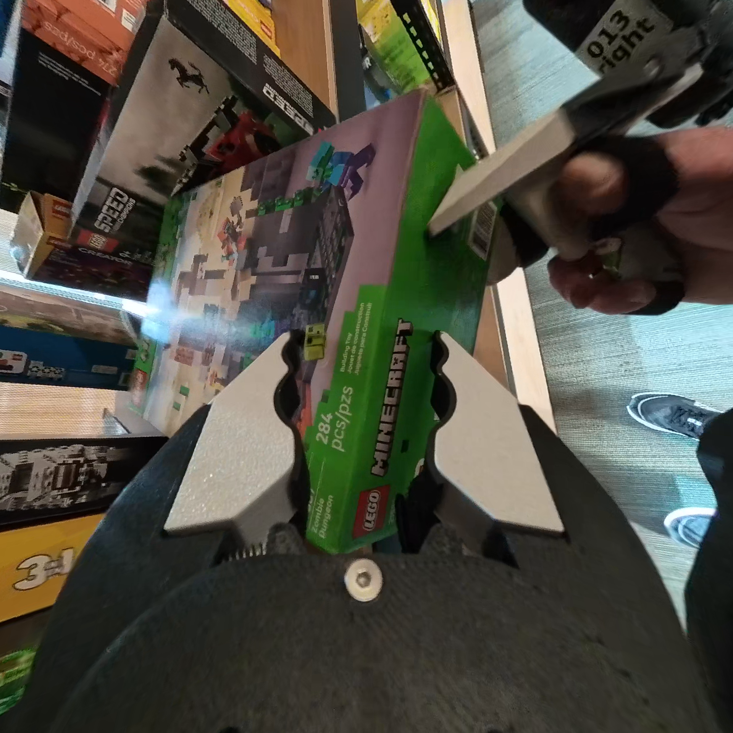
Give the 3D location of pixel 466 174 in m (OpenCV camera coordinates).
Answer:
(0.043, -0.083, 0.133)

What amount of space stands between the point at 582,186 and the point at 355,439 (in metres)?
0.14

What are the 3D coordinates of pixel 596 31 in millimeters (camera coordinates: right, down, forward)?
(125, -182, 167)

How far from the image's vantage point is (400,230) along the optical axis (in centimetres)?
11.7

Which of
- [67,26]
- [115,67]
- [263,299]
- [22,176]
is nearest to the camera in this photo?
[263,299]

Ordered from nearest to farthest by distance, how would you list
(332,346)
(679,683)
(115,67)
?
(679,683) → (332,346) → (115,67)

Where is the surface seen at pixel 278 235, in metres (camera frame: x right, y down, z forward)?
(-0.046, -0.069, 0.162)

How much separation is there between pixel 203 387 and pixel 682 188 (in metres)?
0.26

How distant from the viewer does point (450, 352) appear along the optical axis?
4.46 inches

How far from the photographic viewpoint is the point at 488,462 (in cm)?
7.3

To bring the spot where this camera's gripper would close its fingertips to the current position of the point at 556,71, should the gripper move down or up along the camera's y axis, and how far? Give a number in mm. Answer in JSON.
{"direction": "up", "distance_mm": 1227}

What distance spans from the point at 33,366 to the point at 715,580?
0.70m

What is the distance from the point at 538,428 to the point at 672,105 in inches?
8.46

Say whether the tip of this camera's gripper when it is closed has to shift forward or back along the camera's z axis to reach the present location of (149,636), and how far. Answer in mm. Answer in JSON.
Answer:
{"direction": "back", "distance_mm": 108}

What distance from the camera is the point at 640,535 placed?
0.99 metres

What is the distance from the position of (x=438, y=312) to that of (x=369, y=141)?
0.08 meters

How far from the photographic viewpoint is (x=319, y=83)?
310 millimetres

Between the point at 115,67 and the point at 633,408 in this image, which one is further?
the point at 633,408

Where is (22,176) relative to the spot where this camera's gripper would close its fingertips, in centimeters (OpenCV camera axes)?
(-34.5, -17.5, 15.6)

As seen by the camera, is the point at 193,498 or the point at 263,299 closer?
the point at 193,498

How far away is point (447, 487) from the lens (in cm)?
6.8

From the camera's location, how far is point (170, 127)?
220 millimetres

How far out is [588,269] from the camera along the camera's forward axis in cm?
17.5

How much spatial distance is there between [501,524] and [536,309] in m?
1.38

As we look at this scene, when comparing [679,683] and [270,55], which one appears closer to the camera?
[679,683]

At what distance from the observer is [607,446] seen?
105.8 cm

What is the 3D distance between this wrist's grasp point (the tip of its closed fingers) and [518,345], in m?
1.18
